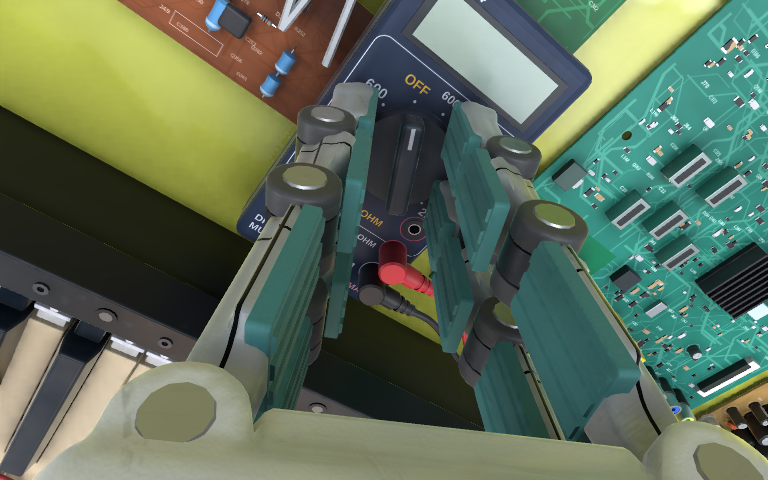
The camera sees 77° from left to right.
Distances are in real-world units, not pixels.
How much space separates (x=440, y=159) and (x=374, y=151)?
0.022 meters

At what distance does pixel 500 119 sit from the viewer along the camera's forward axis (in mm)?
160

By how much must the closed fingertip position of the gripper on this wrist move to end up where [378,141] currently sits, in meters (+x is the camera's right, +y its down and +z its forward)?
(-0.008, -0.018, 0.013)

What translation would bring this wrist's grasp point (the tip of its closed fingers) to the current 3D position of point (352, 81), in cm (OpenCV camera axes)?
(-1.6, -3.5, 0.6)

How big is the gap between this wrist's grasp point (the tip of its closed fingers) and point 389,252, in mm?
40

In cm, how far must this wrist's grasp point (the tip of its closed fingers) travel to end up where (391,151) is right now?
2.1

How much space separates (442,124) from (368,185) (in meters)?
0.033

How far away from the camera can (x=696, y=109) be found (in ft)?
0.601

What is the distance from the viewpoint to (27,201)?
0.547 ft

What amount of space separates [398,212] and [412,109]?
3.4cm

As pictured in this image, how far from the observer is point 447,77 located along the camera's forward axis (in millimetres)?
153

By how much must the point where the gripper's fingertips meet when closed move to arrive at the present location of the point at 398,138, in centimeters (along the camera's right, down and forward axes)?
(-0.1, -1.7, 0.7)

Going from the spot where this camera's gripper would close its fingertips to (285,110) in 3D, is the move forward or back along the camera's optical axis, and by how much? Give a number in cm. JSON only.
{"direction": "forward", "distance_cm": 3.7}

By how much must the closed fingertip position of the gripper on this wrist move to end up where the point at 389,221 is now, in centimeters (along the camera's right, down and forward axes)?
(-0.4, 0.8, 3.6)

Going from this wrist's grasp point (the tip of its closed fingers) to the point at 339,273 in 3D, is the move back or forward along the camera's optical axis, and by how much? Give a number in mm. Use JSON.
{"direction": "back", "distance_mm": 30}

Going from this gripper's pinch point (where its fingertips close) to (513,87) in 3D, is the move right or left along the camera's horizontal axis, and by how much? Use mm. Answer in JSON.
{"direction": "right", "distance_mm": 35}

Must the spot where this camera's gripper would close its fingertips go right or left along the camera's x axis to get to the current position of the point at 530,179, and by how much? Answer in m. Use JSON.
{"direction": "right", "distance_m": 0.032}

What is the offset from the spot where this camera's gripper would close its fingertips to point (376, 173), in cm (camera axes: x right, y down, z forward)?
(-0.9, -0.8, 2.0)

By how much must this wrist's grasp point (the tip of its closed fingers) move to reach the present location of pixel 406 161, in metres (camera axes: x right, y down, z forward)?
(0.001, -0.010, 0.008)

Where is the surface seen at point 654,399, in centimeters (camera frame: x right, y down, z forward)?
(3.9, 2.3, 7.1)
